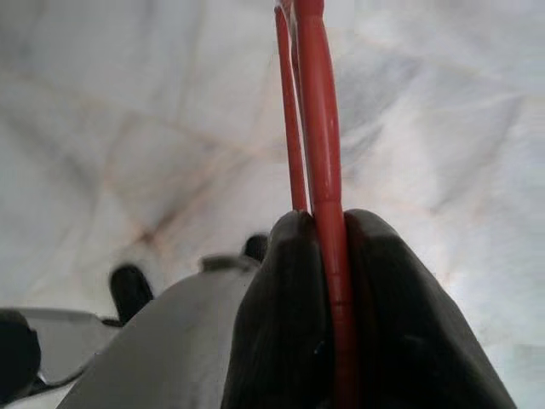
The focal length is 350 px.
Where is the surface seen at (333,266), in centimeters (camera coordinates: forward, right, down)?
(7.1, 1.2, 1.3)

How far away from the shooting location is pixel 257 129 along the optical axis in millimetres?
627

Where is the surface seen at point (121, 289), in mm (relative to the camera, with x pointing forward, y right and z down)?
(654, -290, 165)

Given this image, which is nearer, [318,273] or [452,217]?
[318,273]

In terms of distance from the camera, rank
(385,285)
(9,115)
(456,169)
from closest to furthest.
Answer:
(385,285) < (456,169) < (9,115)

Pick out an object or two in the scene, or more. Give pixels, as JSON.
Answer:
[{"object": "red hanger", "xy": [318, 118]}]

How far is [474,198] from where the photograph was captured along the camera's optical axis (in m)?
0.61

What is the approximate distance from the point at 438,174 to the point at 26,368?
63.4cm

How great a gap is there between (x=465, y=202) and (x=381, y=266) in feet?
2.08

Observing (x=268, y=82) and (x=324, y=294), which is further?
(x=268, y=82)

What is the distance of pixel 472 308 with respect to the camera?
2.038 ft

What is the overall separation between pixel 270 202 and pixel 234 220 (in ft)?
0.24

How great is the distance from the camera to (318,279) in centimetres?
6.3

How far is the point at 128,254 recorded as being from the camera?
0.66 metres

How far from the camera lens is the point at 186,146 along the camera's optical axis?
2.096 feet

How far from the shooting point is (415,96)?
0.60 meters

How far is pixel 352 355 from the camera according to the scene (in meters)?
0.06

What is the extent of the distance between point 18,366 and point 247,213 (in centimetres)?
39.2
